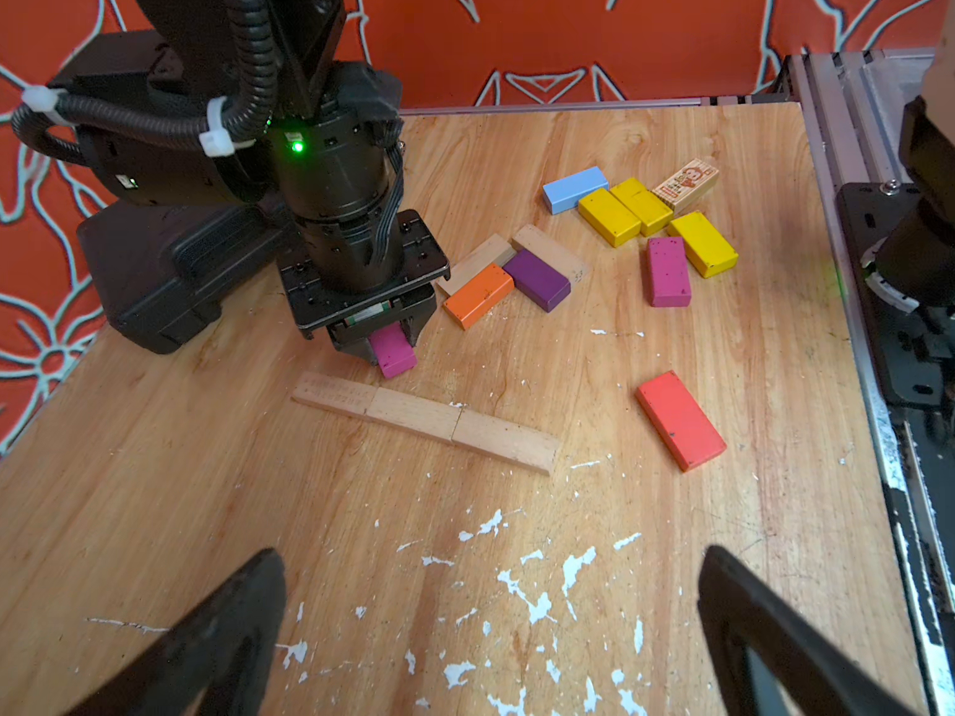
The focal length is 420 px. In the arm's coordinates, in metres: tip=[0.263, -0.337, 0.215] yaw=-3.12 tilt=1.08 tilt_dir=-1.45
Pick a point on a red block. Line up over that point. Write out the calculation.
Red block: at (691, 439)
Going straight down, the gripper lands at: (555, 612)
Offset right in the picture ≈ 0.101 m
Offset up in the picture ≈ 0.091 m
Picture right, in the arm's axes = (cos(yaw), sin(yaw)) = (cos(-3.12), sin(-3.12)) = (-1.000, -0.022)
Picture up, in the arm's axes = (-sin(yaw), cos(yaw)) = (0.022, -1.000)
Move = offset right * picture right + offset up * picture up = 0.101 * (-1.000, -0.022) + 0.091 * (0.022, -1.000) = (-0.099, -0.093) m
New position = tip + move = (0.263, -0.337) + (-0.099, -0.093) = (0.164, -0.430) m
Distance to move = sqrt((-0.099)^2 + (-0.093)^2) = 0.136 m
Lined up already (within 0.02 m)? 0.136 >= 0.02, so no
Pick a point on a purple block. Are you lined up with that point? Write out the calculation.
Purple block: at (543, 284)
Going straight down, the gripper lands at: (555, 612)
Offset right in the picture ≈ 0.012 m (measured parallel to the ground, though from here the point appears left of the landing spot)
Offset up in the picture ≈ 0.228 m
Picture right, in the arm's axes = (cos(yaw), sin(yaw)) = (cos(-3.12), sin(-3.12)) = (-1.000, -0.022)
Picture up, in the arm's axes = (-sin(yaw), cos(yaw)) = (0.022, -1.000)
Move = offset right * picture right + offset up * picture up = 0.012 * (-1.000, -0.022) + 0.228 * (0.022, -1.000) = (-0.007, -0.228) m
New position = tip + move = (0.263, -0.337) + (-0.007, -0.228) = (0.256, -0.565) m
Distance to move = sqrt((-0.007)^2 + (-0.228)^2) = 0.228 m
Lined up (within 0.02 m)? 0.228 >= 0.02, so no
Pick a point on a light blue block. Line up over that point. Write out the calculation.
Light blue block: at (572, 188)
Going straight down, the gripper lands at: (555, 612)
Offset right in the picture ≈ 0.050 m
Offset up in the picture ≈ 0.337 m
Picture right, in the arm's axes = (cos(yaw), sin(yaw)) = (cos(-3.12), sin(-3.12)) = (-1.000, -0.022)
Picture up, in the arm's axes = (-sin(yaw), cos(yaw)) = (0.022, -1.000)
Move = offset right * picture right + offset up * picture up = 0.050 * (-1.000, -0.022) + 0.337 * (0.022, -1.000) = (-0.043, -0.338) m
New position = tip + move = (0.263, -0.337) + (-0.043, -0.338) = (0.220, -0.675) m
Distance to move = sqrt((-0.043)^2 + (-0.338)^2) = 0.341 m
Lined up already (within 0.02 m)? 0.341 >= 0.02, so no
